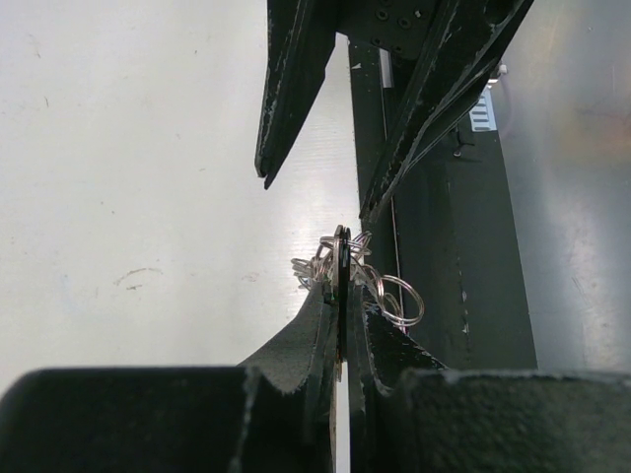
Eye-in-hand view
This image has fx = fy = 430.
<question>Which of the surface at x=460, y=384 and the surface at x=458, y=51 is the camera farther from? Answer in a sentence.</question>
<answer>Comparing how far the surface at x=460, y=384 and the surface at x=458, y=51 are from the camera, the farther is the surface at x=458, y=51.</answer>
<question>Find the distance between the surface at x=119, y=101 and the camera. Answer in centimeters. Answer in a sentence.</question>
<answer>Looking through the camera, the surface at x=119, y=101 is about 49.9 centimeters away.</answer>
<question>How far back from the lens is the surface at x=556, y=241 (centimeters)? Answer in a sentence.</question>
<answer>The range from the camera to the surface at x=556, y=241 is 43.6 centimeters.</answer>
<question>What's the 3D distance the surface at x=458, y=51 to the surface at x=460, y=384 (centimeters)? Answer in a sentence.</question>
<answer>Measured point to point, the surface at x=458, y=51 and the surface at x=460, y=384 are 12.0 centimeters apart.</answer>
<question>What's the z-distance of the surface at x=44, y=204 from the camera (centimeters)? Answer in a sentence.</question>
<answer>The range from the camera to the surface at x=44, y=204 is 46.7 centimeters.</answer>
